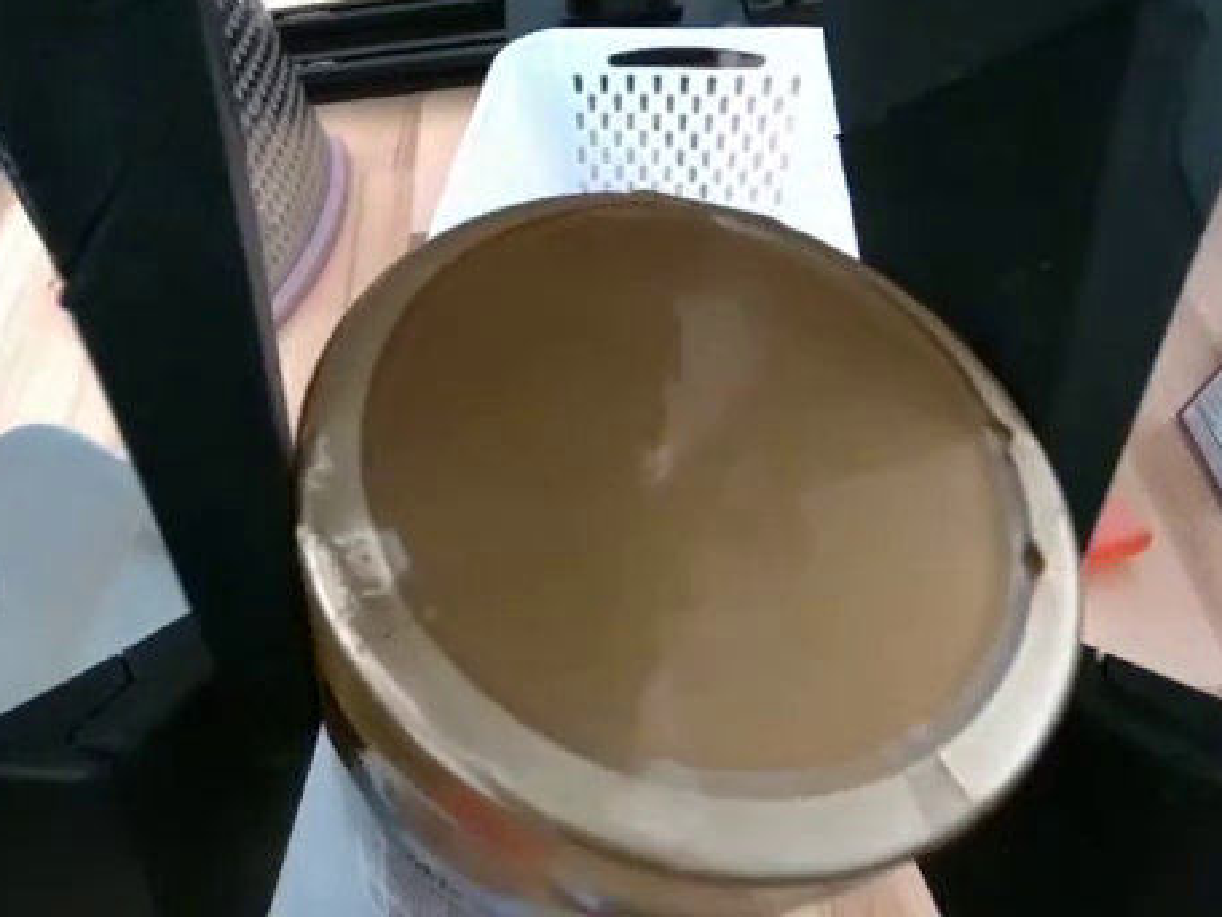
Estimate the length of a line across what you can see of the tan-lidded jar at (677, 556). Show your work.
Actual size ≈ 5.9 cm
Edges: (304, 556), (1075, 556)
Apparent size = 1075 − 304 = 771 px
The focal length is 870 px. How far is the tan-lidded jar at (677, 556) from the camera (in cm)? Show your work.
Distance = focal length × actual size ÷ apparent size = 870 × 5.9 ÷ 771 = 6.7 cm
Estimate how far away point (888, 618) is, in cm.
6.4
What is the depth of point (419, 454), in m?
0.069
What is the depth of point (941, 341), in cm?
7.4
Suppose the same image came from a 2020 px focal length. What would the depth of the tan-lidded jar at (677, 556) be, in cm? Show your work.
Distance = focal length × actual size ÷ apparent size = 2020 × 5.9 ÷ 771 = 15.5 cm
